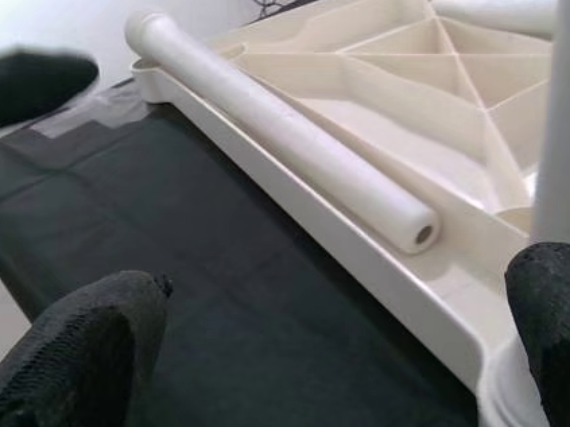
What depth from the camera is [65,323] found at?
0.248 ft

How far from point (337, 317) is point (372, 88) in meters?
0.19

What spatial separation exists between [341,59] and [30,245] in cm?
25.7

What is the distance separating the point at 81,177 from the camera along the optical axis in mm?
437

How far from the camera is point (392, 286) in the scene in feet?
0.76

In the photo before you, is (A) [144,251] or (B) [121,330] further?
(A) [144,251]

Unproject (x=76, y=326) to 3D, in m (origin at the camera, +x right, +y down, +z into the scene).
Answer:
(-0.029, 0.016, 0.075)

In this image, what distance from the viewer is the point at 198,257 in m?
0.31

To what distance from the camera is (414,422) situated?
0.20m

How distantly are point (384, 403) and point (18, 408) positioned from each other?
0.17 meters

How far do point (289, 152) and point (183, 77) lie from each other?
0.17 meters

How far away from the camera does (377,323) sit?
0.808 ft

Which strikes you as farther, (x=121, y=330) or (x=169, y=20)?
(x=169, y=20)

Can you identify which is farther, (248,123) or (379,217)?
(248,123)

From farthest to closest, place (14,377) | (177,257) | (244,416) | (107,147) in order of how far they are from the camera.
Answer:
(107,147) → (177,257) → (244,416) → (14,377)

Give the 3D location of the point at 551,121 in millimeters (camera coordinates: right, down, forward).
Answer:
(62, -21, 126)

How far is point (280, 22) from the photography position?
538 mm

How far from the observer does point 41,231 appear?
1.258 ft

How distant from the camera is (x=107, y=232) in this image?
0.36 meters

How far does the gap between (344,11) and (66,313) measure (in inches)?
20.23

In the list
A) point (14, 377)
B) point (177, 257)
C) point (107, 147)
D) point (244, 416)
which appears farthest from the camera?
point (107, 147)

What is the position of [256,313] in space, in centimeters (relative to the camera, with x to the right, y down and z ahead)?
(-1.4, 4.9, 26.8)

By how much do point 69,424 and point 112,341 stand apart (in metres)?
0.01
